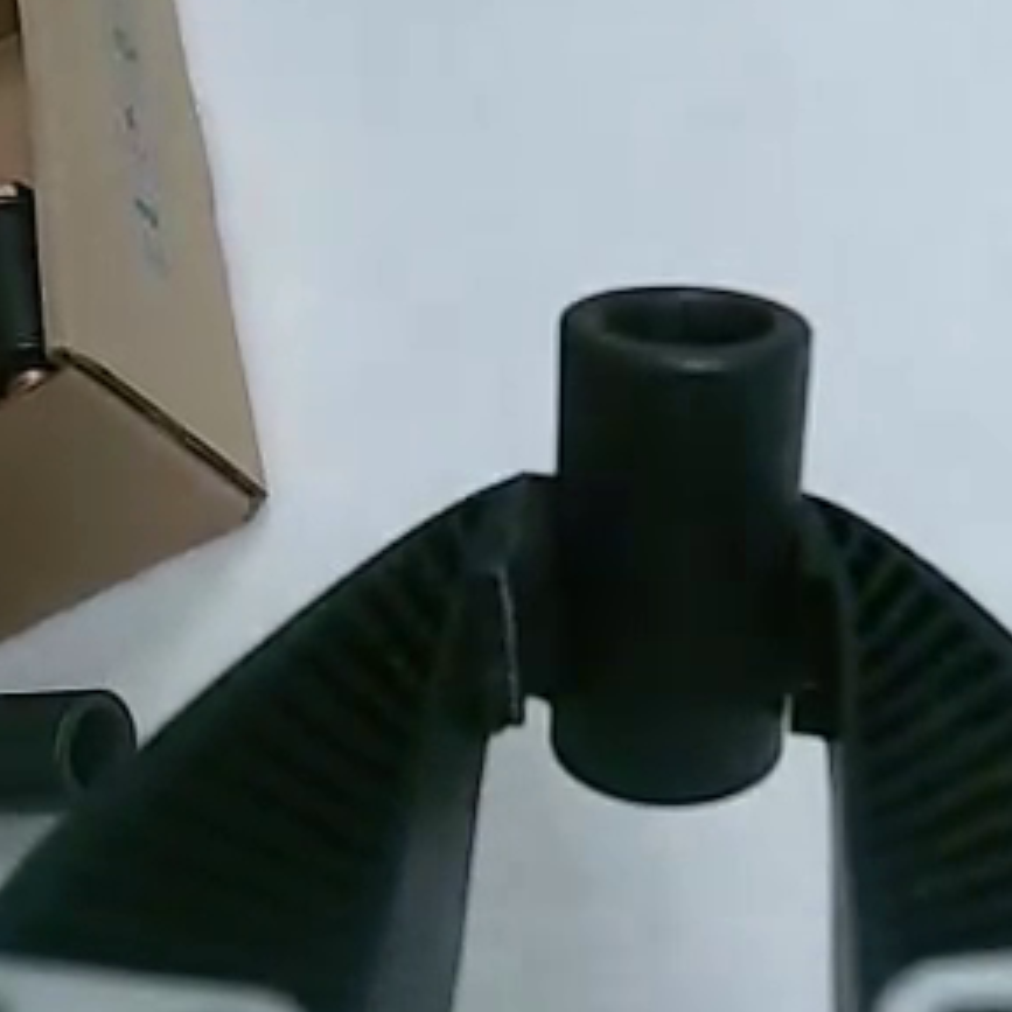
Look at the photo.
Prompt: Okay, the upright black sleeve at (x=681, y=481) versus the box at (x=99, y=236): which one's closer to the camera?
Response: the upright black sleeve

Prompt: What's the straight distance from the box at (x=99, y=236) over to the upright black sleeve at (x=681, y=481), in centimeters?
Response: around 16.5 cm

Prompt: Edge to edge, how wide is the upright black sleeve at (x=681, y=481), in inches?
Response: around 0.8 in

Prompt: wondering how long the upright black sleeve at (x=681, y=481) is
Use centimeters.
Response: around 4.3 cm

